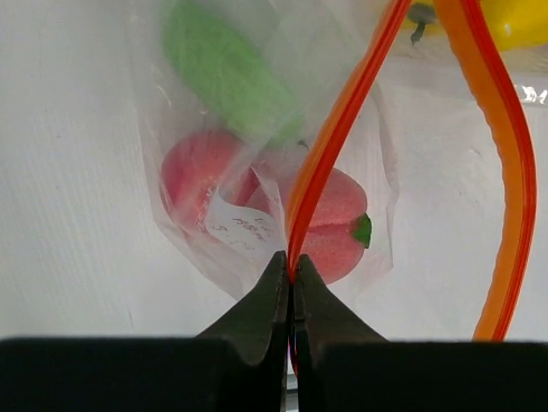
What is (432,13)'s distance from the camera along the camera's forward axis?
259 mm

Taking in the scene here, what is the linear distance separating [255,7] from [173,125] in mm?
104

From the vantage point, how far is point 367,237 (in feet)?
0.80

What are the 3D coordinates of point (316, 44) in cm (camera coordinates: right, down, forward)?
(3.1, -11.6, 31.0)

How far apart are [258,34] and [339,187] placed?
0.14m

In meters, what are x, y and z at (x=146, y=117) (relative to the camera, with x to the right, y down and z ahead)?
(-0.094, -0.066, 0.330)

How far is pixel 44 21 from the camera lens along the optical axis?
309mm

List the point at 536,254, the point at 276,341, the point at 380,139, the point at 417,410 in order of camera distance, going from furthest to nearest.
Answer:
1. the point at 536,254
2. the point at 380,139
3. the point at 276,341
4. the point at 417,410

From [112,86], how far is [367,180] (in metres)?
0.20

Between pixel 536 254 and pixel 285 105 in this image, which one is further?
pixel 536 254

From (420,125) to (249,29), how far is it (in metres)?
0.15

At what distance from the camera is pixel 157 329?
1.276 feet

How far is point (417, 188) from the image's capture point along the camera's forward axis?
35.0 centimetres

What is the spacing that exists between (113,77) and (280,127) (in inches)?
4.97

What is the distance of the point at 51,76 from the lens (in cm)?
32.0

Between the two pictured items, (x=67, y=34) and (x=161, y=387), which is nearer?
(x=161, y=387)

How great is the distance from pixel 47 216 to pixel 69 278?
56 millimetres

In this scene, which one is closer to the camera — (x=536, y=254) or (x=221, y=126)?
(x=221, y=126)

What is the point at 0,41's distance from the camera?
1.028 feet

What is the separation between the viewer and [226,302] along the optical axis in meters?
0.38

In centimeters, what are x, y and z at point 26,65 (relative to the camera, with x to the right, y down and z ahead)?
(-17.6, -10.0, 31.8)

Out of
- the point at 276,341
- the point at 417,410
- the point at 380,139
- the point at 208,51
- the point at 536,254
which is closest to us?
the point at 417,410

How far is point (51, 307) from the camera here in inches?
14.95
